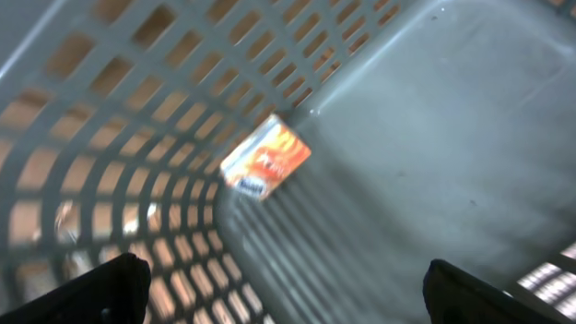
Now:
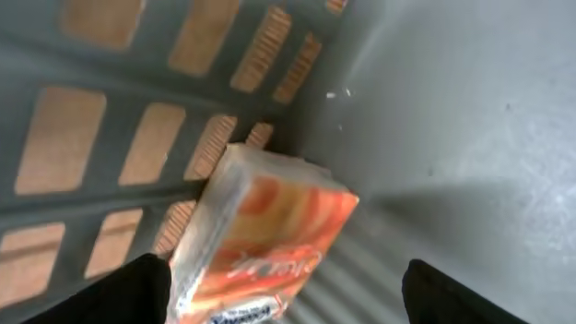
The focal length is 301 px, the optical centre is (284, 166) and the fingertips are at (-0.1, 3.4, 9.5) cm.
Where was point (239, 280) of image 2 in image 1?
[259, 165]
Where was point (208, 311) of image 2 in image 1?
[242, 175]
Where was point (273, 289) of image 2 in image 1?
[267, 178]
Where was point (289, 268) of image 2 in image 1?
[277, 170]
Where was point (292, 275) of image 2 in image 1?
[277, 175]
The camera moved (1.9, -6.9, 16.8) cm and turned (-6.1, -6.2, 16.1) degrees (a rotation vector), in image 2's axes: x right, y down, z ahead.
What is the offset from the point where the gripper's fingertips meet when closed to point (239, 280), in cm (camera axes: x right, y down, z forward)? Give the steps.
In image 1: (259, 165)
Lens distortion: small
Corrected for the turn = (259, 165) rotated by (6.1, 6.2, -16.1) degrees = (287, 136)
Disparity in y = 136 - 280 = -144 px
Pixels from centre = 136 - 166 = -30 px
Depth = (focal length * move down - pixels from centre * move ahead) / disparity = (301 * (-6.9) - (-30) * 16.8) / (-144) = (-2076.9 - (-504)) / (-144) = -1572.9 / (-144) = 10.9 cm
Right of the camera = (x - centre x) * depth / focal length = (239 - 284) * 10.9 / 301 = -1.6 cm
Down from the camera = (y - centre y) * depth / focal length = (280 - 166) * 10.9 / 301 = 4.1 cm
Offset = (right, down, depth) - fingertips = (-1.6, 4.1, 10.9) - (-0.1, 3.4, 9.5) = (-1.5, 0.7, 1.4) cm
Is that point where the fingertips would close? maybe
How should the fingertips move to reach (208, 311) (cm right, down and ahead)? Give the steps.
In image 1: (242, 175)
Lens distortion: small
Corrected for the turn = (242, 175) rotated by (6.1, 6.2, -16.1) degrees = (274, 150)
Disparity in y = 150 - 311 = -161 px
Pixels from centre = 150 - 166 = -16 px
Depth = (focal length * move down - pixels from centre * move ahead) / disparity = (301 * (-6.9) - (-16) * 16.8) / (-161) = (-2076.9 - (-268.8)) / (-161) = -1808.1 / (-161) = 11.2 cm
Right of the camera = (x - centre x) * depth / focal length = (208 - 284) * 11.2 / 301 = -2.8 cm
Down from the camera = (y - centre y) * depth / focal length = (311 - 166) * 11.2 / 301 = 5.4 cm
Offset = (right, down, depth) - fingertips = (-2.8, 5.4, 11.2) - (-0.1, 3.4, 9.5) = (-2.7, 2.0, 1.7) cm
Is that point where the fingertips would close? no
